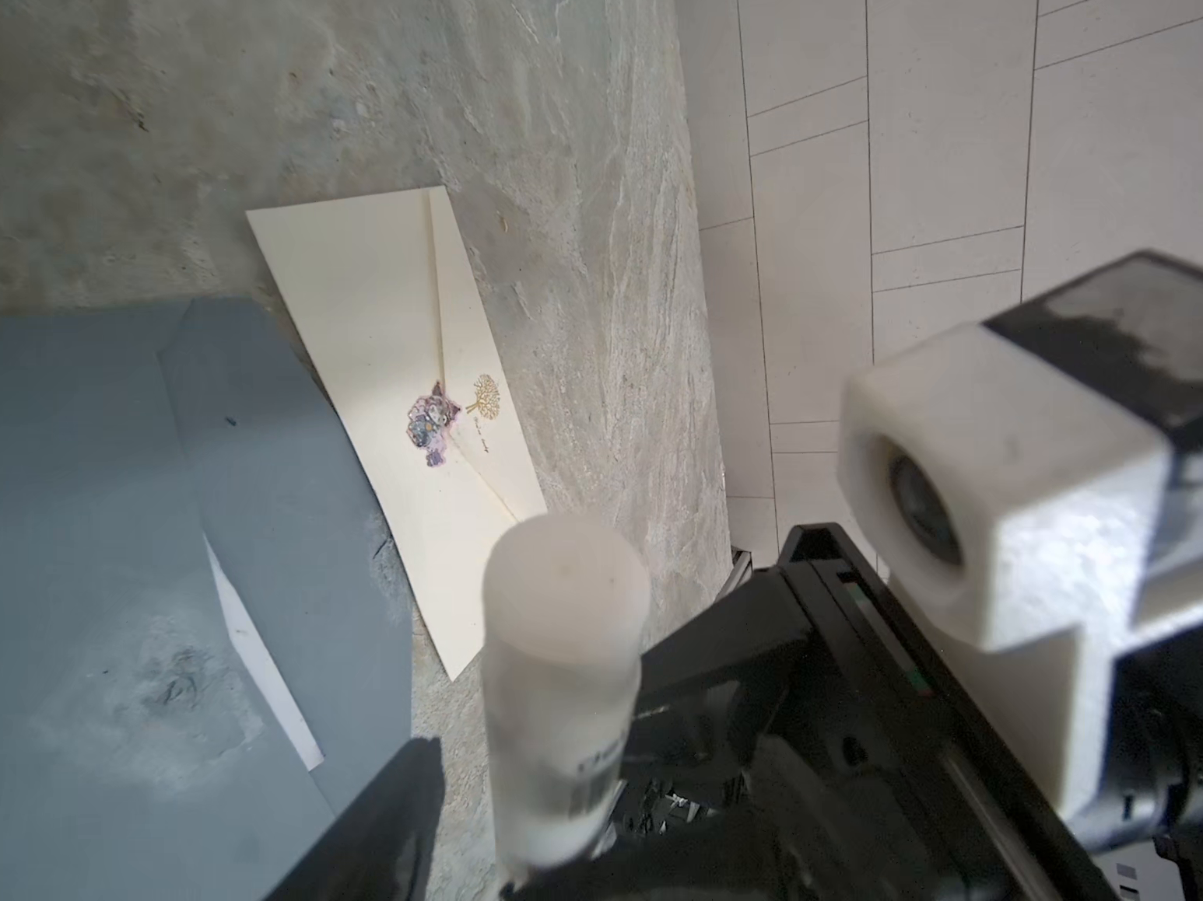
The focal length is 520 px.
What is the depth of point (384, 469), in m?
0.244
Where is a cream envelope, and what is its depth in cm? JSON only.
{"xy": [379, 355], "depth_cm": 24.2}
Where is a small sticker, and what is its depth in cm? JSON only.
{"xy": [432, 425], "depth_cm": 26.8}
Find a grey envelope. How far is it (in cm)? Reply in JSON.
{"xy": [40, 534], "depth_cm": 15.0}
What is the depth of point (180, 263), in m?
0.180
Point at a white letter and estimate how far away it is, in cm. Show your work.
Pixel: (258, 662)
Edge pixels: (213, 578), (314, 768)
Apparent size = sqrt((314 - 213)**2 + (768 - 578)**2) = 215 px
True size ~ 8.7 cm
Distance from the camera = focal length * true size / apparent size = 520 * 8.7 / 215 = 21.0 cm
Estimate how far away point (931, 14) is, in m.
0.489
